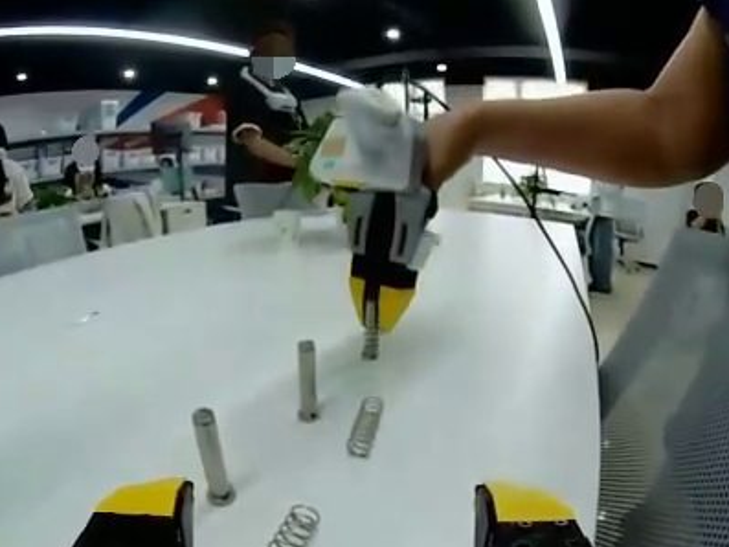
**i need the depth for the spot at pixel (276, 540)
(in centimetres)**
About 15.2 centimetres from the camera.

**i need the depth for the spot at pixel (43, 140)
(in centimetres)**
About 325.2 centimetres from the camera.

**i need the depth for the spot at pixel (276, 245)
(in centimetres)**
About 94.0 centimetres from the camera.

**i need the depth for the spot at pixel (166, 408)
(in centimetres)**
About 25.7 centimetres from the camera.

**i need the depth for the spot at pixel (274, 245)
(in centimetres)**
About 94.0 centimetres from the camera.

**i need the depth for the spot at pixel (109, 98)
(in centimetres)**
About 382.0 centimetres from the camera.

